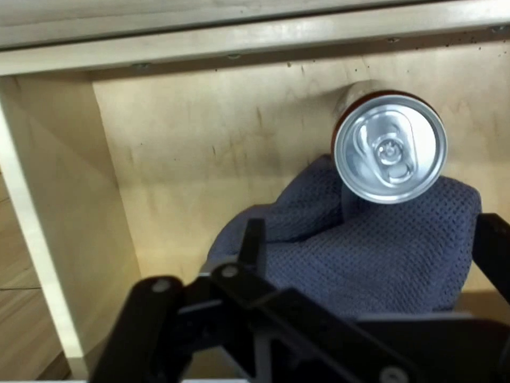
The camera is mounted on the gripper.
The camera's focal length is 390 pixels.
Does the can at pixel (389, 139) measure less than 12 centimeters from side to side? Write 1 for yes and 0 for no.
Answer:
1
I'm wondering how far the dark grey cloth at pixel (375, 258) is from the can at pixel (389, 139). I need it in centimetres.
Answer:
11.2 centimeters.
